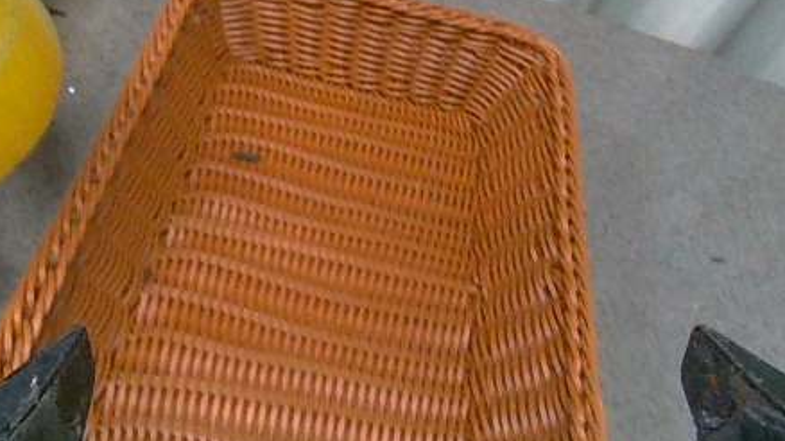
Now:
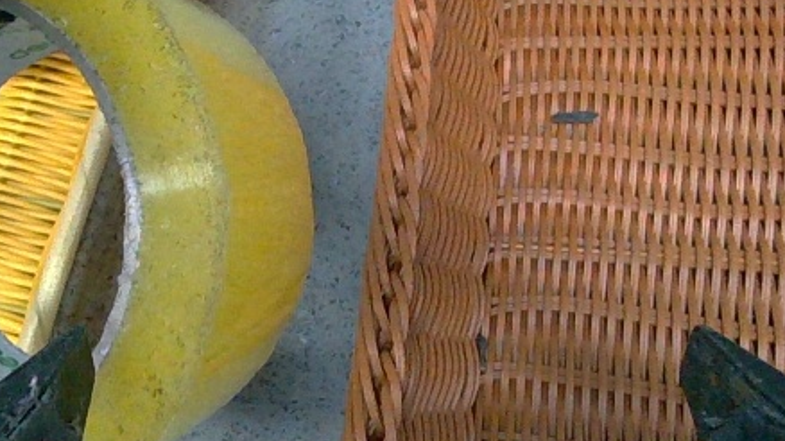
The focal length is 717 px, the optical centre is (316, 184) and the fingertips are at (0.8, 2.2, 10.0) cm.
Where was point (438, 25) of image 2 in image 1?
[166, 67]
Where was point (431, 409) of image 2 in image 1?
[98, 283]
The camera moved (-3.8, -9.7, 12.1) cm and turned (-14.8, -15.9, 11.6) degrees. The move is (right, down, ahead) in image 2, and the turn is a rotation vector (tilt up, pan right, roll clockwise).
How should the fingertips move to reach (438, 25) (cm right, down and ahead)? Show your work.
Same point in image 1: (166, 67)
Lens distortion: small
Without the rotation = (166, 67) rotated by (14.8, 15.9, -11.6) degrees = (322, -116)
Parallax in y = -116 - 25 = -141 px
Pixels from centre = -116 - 184 = -300 px
Depth = (focal length · move down - pixels from centre · move ahead) / parallax = (717 · (-9.7) - (-300) · 12.1) / (-141) = (-6954.9 - (-3630)) / (-141) = -3324.9 / (-141) = 23.6 cm
Right of the camera = (x - centre x) · depth / focal length = (438 - 316) · 23.6 / 717 = 4.0 cm
Down from the camera = (y - centre y) · depth / focal length = (25 - 184) · 23.6 / 717 = -5.2 cm
Offset = (right, down, depth) - fingertips = (4.0, -5.2, 23.6) - (0.8, 2.2, 10.0) = (3.2, -7.4, 13.6) cm
Between the fingers? no
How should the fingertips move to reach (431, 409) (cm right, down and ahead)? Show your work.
Same point in image 1: (98, 283)
Lens distortion: small
Without the rotation = (98, 283) rotated by (14.8, 15.9, -11.6) degrees = (308, 117)
Parallax in y = 117 - 409 = -292 px
Pixels from centre = 117 - 184 = -67 px
Depth = (focal length · move down - pixels from centre · move ahead) / parallax = (717 · (-9.7) - (-67) · 12.1) / (-292) = (-6954.9 - (-810.7)) / (-292) = -6144.2 / (-292) = 21.0 cm
Right of the camera = (x - centre x) · depth / focal length = (431 - 316) · 21.0 / 717 = 3.4 cm
Down from the camera = (y - centre y) · depth / focal length = (409 - 184) · 21.0 / 717 = 6.6 cm
Offset = (right, down, depth) - fingertips = (3.4, 6.6, 21.0) - (0.8, 2.2, 10.0) = (2.6, 4.4, 11.0) cm
Between the fingers? no
